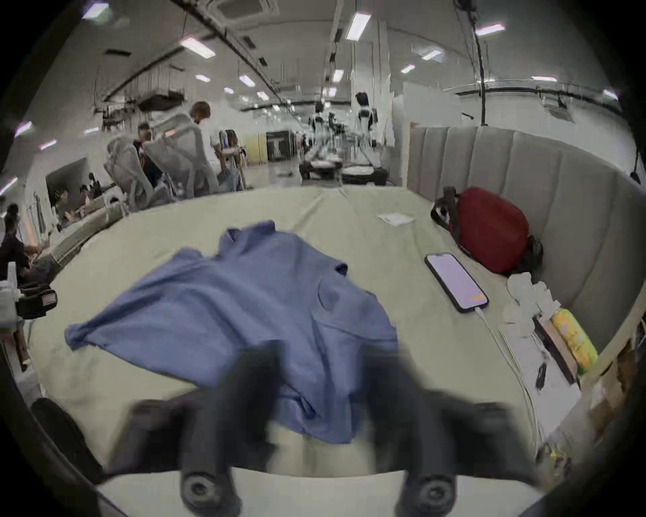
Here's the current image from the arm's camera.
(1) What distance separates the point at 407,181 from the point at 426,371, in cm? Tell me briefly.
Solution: 99.1 cm
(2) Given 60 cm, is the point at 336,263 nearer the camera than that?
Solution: yep
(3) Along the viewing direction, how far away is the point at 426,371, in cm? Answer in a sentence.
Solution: The camera is 18.9 cm from the point at 426,371.
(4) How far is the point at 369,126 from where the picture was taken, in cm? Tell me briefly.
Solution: Estimated at 231.4 cm.
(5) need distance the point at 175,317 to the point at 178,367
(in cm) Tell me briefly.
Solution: About 8.7 cm.
